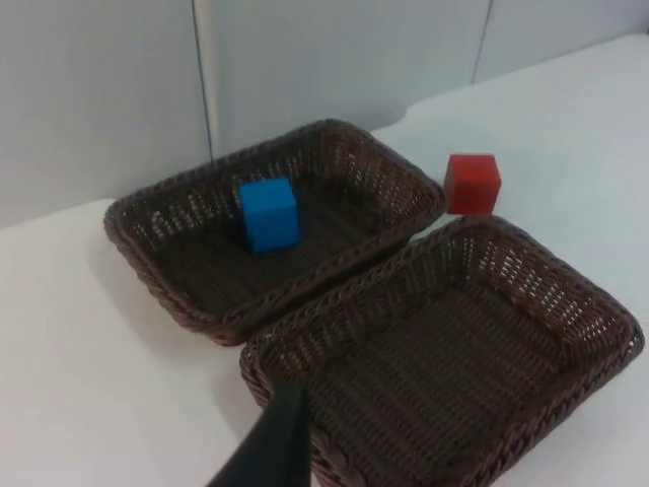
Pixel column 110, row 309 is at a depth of 579 mm.
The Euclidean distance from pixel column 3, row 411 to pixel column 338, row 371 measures 270 mm.
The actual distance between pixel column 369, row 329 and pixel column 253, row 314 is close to 113 mm.
